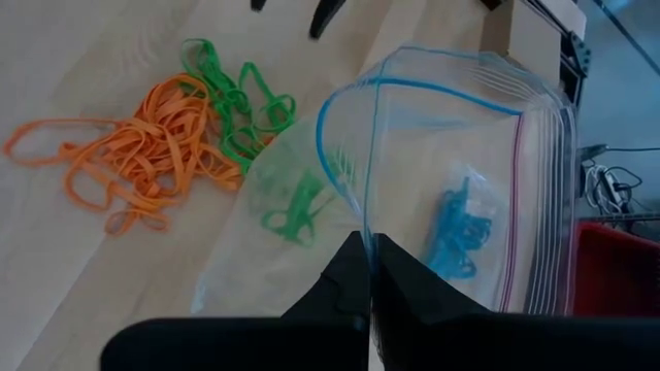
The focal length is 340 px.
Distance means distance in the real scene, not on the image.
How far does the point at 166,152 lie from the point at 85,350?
6.07 inches

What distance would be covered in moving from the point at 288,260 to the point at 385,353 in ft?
0.787

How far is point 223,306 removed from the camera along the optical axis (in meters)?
0.281

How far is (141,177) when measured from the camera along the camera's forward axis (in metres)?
0.258

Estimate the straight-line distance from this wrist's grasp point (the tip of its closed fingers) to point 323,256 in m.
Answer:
0.225

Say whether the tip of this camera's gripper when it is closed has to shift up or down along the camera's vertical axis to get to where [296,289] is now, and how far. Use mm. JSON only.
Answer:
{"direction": "down", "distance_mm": 77}

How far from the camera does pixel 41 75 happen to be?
250 millimetres

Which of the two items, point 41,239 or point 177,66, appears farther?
point 177,66

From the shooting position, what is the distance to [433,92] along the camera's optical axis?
0.434 metres

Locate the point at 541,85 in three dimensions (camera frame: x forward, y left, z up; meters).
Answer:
(0.471, -0.295, 0.144)

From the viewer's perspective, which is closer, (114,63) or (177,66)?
(114,63)

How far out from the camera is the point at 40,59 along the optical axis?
25.2cm

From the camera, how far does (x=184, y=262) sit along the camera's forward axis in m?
0.273

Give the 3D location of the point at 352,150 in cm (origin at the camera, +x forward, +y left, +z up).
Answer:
(36.4, -1.9, 3.8)

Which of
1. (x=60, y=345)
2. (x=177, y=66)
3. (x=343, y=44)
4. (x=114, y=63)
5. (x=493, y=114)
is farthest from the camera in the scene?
(x=493, y=114)

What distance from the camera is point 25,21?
0.825ft

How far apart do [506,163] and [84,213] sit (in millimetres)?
497

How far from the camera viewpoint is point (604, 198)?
2.054m

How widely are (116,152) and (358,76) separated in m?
0.256

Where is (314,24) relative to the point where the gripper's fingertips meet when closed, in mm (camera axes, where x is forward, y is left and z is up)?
(111, 24, 126)

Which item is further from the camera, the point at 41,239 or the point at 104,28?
the point at 104,28

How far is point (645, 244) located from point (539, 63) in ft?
3.697

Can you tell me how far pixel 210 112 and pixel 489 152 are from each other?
369mm

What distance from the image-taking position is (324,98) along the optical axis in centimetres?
35.9

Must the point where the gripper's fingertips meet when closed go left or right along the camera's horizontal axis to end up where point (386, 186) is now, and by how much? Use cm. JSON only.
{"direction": "right", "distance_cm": 4.8}

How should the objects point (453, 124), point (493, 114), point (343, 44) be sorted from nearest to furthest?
1. point (343, 44)
2. point (453, 124)
3. point (493, 114)

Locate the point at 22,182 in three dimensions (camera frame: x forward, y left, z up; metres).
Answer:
(0.235, 0.222, 0.002)
